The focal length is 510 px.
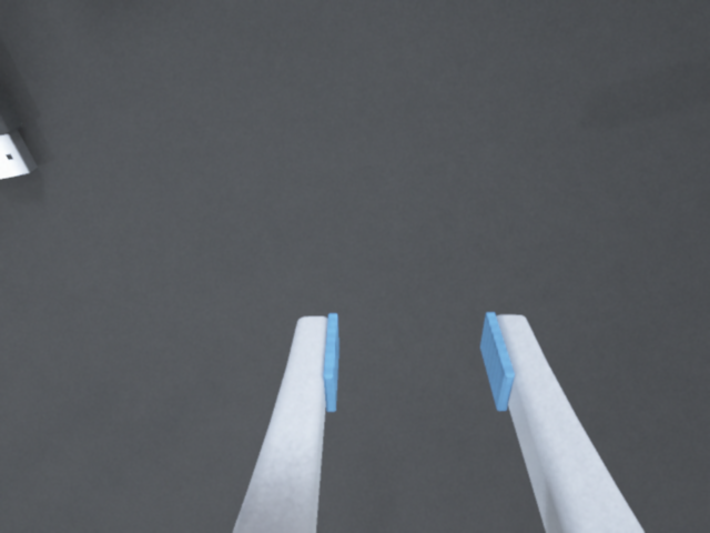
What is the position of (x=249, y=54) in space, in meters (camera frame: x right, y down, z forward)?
(-0.028, -0.056, 0.135)

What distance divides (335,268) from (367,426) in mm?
78

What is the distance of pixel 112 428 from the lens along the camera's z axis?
215 mm

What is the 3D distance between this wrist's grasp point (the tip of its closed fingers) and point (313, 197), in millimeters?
69

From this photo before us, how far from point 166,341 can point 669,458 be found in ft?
0.692

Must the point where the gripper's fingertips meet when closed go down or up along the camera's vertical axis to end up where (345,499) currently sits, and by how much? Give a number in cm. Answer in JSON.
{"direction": "down", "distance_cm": 9.5}

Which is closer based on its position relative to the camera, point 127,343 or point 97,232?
point 97,232

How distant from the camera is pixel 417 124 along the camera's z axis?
144 millimetres

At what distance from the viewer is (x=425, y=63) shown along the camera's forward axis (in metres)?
0.135

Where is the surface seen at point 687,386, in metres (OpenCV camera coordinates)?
(0.126, 0.046, 0.193)

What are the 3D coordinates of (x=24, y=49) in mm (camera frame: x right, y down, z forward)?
(-88, -58, 136)

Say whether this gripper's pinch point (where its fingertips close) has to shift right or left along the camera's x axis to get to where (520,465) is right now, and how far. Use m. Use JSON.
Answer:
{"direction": "right", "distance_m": 0.061}

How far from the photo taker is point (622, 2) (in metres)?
0.126

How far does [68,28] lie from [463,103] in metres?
0.107

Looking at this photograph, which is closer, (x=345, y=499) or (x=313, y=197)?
(x=313, y=197)

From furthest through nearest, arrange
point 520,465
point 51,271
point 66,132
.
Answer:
point 520,465, point 51,271, point 66,132

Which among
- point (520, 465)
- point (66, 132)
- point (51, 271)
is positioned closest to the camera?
point (66, 132)

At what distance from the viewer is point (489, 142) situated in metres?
0.146

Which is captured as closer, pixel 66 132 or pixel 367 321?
pixel 66 132

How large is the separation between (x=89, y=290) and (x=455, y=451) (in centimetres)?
15.7

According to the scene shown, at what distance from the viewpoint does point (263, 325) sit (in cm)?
18.4

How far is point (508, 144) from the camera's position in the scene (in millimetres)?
146

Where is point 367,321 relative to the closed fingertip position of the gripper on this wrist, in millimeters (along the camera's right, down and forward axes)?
(-6, 7, 80)

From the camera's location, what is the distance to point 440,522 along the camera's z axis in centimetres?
24.4

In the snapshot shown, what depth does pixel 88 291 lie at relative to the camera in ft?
0.584

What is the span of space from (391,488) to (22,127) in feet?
0.652
